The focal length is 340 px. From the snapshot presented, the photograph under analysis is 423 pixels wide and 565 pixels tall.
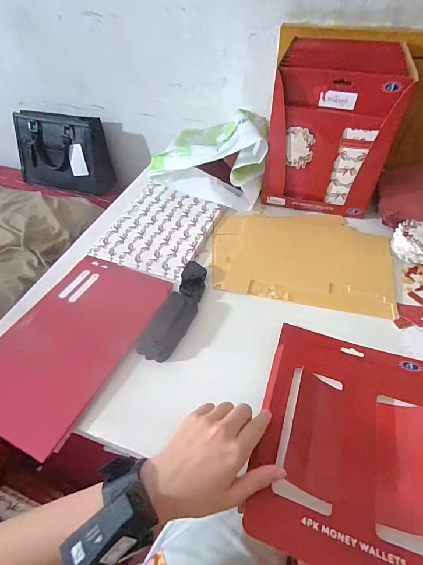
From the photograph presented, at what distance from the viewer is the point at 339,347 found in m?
0.459

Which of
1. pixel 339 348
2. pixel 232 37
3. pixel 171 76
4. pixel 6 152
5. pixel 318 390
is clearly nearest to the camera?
pixel 318 390

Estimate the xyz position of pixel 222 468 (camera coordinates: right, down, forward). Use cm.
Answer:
(0.9, 16.1, 28.9)

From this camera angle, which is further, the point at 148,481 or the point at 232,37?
the point at 232,37

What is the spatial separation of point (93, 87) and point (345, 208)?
2.504ft

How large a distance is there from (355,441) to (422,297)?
275 mm

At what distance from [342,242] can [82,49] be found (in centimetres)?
82.5

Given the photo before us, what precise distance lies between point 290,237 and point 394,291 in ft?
0.639

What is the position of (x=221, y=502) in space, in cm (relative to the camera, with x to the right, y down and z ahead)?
(0.8, 19.2, 29.3)

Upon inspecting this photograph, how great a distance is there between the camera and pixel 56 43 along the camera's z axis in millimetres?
860

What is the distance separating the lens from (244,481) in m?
0.303

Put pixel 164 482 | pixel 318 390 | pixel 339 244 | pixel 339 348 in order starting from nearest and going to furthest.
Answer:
pixel 164 482 → pixel 318 390 → pixel 339 348 → pixel 339 244

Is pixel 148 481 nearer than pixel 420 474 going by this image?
Yes

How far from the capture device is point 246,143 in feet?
2.029

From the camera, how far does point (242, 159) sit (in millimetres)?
678

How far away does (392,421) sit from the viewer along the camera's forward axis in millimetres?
377

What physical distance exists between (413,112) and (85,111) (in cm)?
84.3

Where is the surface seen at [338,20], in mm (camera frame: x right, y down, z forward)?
(250, -515, 660)

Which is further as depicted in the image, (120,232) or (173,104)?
(173,104)

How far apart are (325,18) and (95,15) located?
0.542m

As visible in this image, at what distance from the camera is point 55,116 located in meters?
0.942

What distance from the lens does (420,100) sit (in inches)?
27.51

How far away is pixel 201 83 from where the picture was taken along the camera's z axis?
81.6 cm
